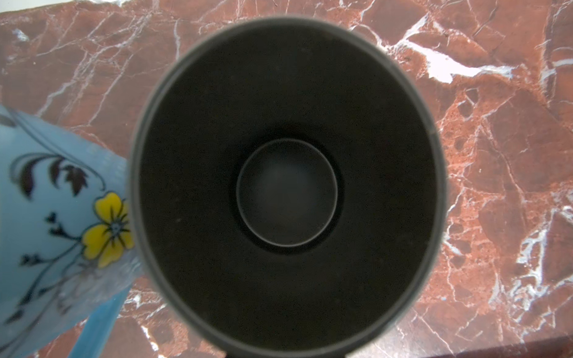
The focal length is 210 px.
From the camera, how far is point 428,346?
5.36 inches

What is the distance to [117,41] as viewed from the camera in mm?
162

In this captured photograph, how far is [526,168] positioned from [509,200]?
0.085ft

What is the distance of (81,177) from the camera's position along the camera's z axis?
66 millimetres

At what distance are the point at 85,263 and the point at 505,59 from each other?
27.0 cm

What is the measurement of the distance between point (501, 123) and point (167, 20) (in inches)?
10.44

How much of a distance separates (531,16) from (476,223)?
15.8 centimetres

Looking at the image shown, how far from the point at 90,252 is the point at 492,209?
0.222m

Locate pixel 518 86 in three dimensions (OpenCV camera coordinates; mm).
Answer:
(173, -65, 155)

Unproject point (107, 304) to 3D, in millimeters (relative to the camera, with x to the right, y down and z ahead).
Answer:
(-99, 65, 113)

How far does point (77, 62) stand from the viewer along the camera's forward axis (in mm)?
161

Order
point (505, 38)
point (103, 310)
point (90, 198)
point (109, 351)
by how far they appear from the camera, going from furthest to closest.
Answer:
point (505, 38) → point (109, 351) → point (103, 310) → point (90, 198)

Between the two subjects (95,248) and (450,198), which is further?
(450,198)

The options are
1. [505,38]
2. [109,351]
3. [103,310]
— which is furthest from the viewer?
[505,38]

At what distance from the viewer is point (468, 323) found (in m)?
0.137

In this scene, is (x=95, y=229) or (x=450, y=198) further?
(x=450, y=198)

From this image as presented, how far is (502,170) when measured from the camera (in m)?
0.148

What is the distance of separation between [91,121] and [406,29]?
24.9 centimetres

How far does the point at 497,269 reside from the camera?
5.55 inches

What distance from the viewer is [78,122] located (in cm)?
15.6

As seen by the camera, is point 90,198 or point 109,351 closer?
point 90,198

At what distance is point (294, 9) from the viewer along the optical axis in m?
0.163

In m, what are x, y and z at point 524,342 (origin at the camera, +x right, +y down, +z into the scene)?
(0.157, 0.101, 0.136)
